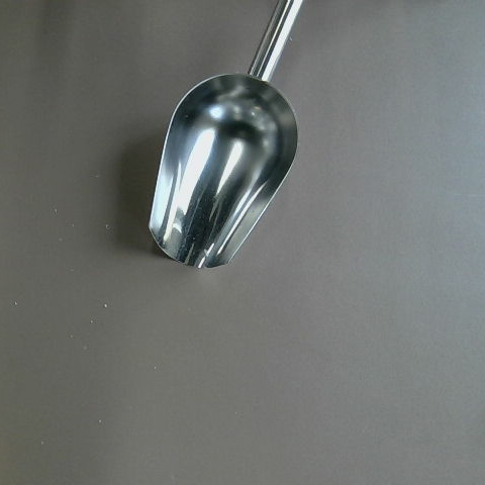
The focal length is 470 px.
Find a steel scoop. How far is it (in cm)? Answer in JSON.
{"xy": [230, 143], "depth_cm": 36.9}
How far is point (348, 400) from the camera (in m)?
0.361
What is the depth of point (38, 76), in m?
0.399
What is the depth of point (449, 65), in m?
0.405
